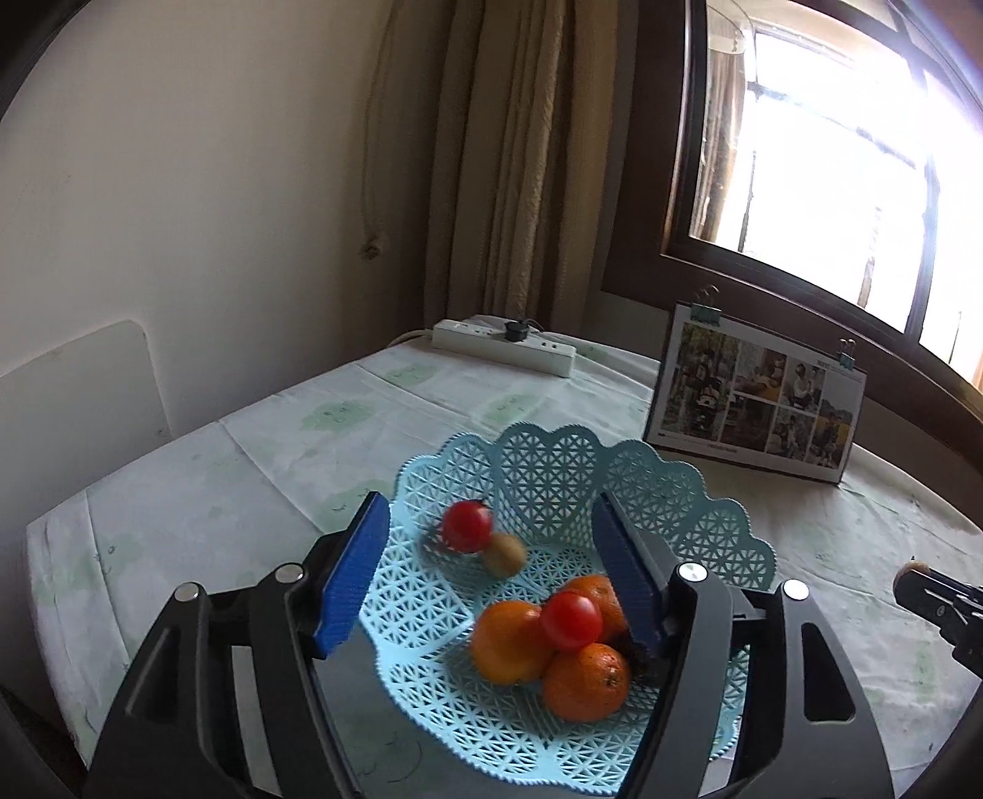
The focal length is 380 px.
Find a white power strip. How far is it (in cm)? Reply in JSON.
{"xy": [537, 353], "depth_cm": 46.1}
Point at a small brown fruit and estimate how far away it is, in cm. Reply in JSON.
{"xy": [503, 556], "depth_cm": 18.8}
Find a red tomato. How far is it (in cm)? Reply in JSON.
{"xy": [571, 622], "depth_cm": 12.9}
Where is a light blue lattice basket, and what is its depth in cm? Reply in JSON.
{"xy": [540, 481], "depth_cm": 24.3}
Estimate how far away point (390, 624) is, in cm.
13.2
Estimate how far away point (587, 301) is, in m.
0.83
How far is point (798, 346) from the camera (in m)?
0.30
